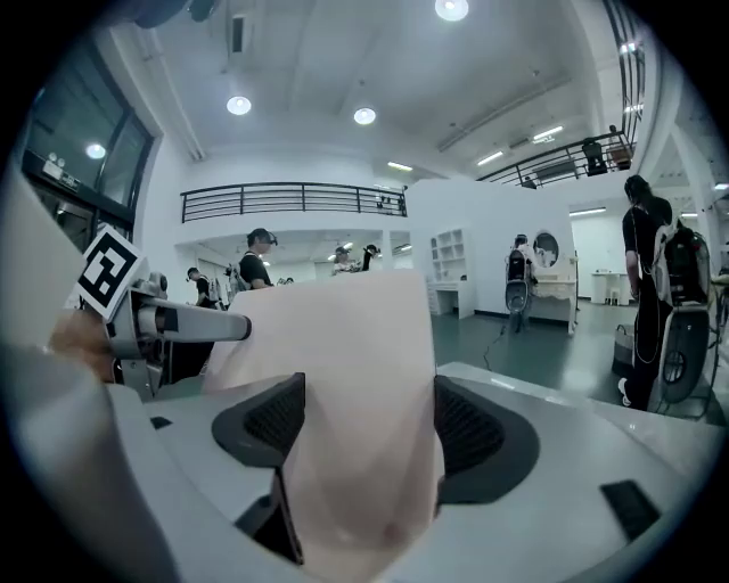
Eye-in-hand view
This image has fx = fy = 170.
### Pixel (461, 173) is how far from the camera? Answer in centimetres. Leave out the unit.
613

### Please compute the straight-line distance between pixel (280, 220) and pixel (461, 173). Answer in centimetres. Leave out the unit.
759

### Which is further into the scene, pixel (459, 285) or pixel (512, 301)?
pixel (459, 285)

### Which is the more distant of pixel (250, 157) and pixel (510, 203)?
pixel (250, 157)

